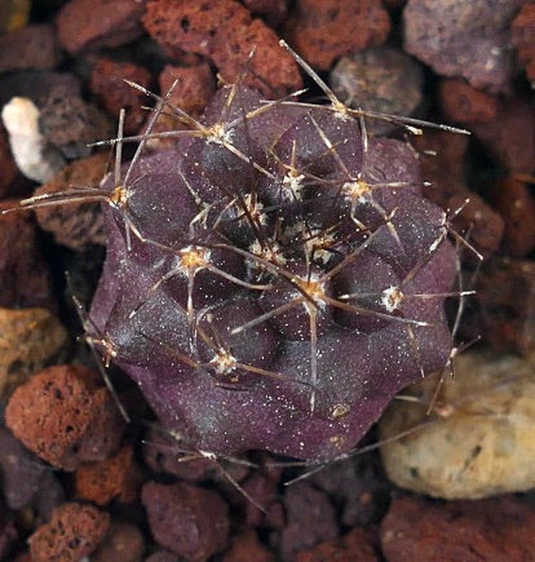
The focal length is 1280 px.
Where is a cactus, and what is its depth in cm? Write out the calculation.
Pixel: (272, 273)
Edge pixels: (123, 115), (385, 405)
Size in pixels = sqrt((385 - 123)^2 + (405 - 115)^2) = 391 px
Physical size ≈ 2.5 cm
Depth = focal length * physical size / size in pixels = 1280 * 2.5 / 391 = 8.2 cm
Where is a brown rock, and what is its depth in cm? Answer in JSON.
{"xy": [64, 416], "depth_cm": 9.3}
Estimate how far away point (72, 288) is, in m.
0.101
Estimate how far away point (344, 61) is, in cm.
9.9
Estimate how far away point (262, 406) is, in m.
0.085
